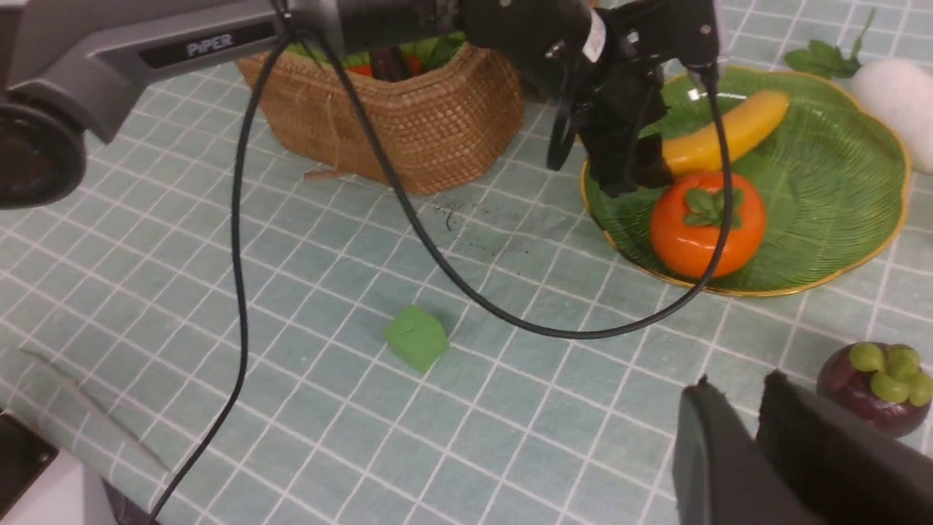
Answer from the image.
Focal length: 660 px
**Question:** Could a parallel gripper set to 0.08 meters close around the green block? True or false?
**Answer:** True.

**Question:** closest to cam between the green block and the mangosteen?
**Answer:** The mangosteen.

